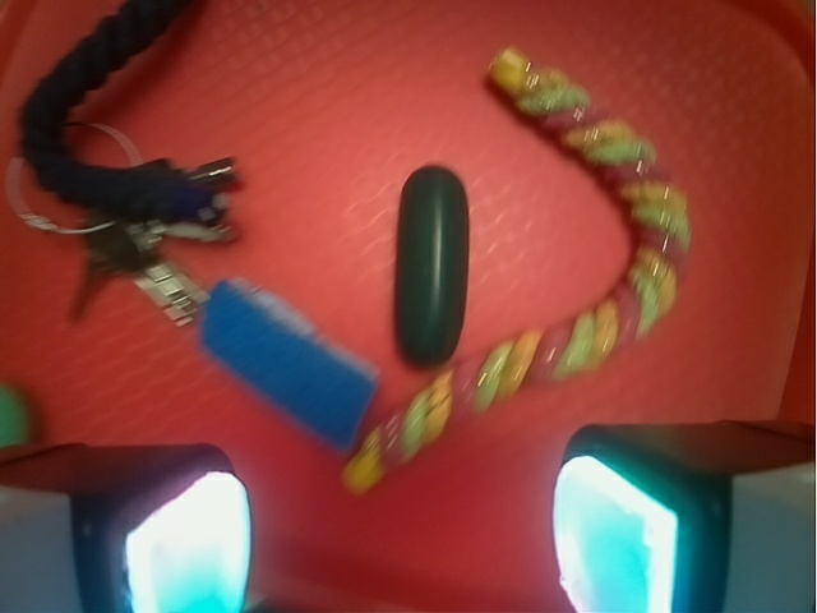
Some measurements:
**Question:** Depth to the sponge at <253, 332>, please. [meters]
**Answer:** 0.16 metres

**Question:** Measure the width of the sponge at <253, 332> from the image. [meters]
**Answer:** 0.03 metres

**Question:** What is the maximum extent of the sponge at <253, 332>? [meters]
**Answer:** 0.08 metres

